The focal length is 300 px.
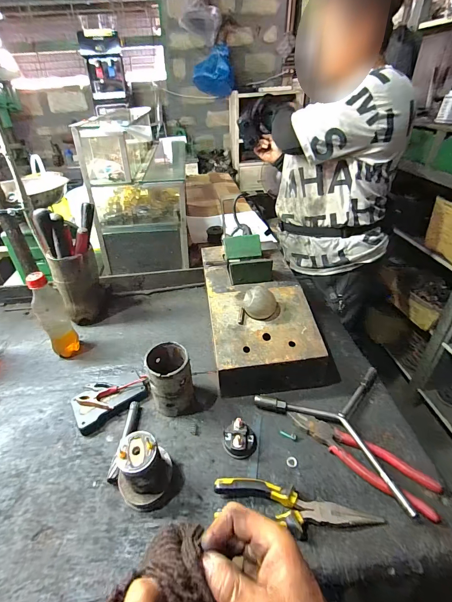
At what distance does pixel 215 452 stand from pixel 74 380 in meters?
0.307

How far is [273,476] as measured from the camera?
0.448 meters

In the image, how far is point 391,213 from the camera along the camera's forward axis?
1448 millimetres

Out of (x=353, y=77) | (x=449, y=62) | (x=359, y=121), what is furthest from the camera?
(x=449, y=62)

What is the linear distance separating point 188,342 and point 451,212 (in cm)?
109.6

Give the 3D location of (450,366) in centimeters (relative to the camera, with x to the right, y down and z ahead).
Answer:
(95.4, 26.4, 140.0)

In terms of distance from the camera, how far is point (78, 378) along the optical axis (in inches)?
23.06

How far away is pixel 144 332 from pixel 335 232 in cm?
63.0

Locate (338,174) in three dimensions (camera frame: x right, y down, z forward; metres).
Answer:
(0.310, -0.362, 0.835)

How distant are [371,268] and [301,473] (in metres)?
1.362

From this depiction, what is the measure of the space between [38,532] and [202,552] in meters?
0.266

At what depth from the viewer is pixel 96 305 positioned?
2.268 feet

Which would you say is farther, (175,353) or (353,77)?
(353,77)

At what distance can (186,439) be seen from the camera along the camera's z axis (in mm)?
488

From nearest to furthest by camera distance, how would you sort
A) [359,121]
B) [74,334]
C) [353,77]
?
1. [74,334]
2. [359,121]
3. [353,77]

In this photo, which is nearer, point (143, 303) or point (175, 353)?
point (175, 353)

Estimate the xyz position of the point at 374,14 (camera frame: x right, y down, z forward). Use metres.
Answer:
(0.400, -0.785, 0.775)

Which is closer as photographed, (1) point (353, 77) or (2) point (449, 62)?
(1) point (353, 77)

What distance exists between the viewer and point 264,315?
544 millimetres

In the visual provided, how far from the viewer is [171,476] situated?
0.437 m

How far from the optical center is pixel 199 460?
1.526 ft

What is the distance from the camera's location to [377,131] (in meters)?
0.742
